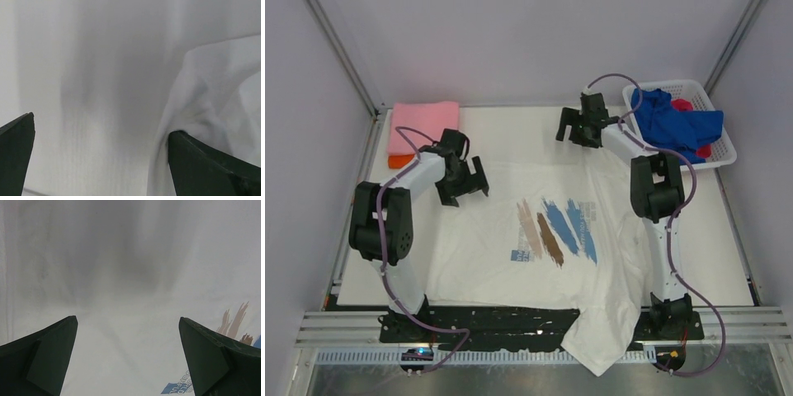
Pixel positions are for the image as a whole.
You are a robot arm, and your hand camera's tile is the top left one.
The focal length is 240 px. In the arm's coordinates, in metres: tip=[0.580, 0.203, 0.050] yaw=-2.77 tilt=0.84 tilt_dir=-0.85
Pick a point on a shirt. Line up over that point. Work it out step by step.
Shirt: pixel (255, 97)
Going straight down, the gripper lands at: (111, 123)
Error right in the image ≈ 0.089 m
Error up in the image ≈ 0.022 m
Image right, in the arm's axes = (cos(yaw), sin(yaw)) = (cos(-2.77), sin(-2.77)) = (-0.932, -0.363)
Image up, in the arm's axes = (-sin(yaw), cos(yaw)) = (0.363, -0.932)
Move = error right * image right + error up * image up = 0.089 * (-0.932, -0.363) + 0.022 * (0.363, -0.932) = (-0.075, -0.053) m
New position = tip + move = (0.580, 0.203) + (-0.075, -0.053) = (0.505, 0.150) m
Length of the move = sqrt((-0.075)^2 + (-0.053)^2) = 0.092 m
Lined up already (within 0.02 m)? 0.092 >= 0.02, so no
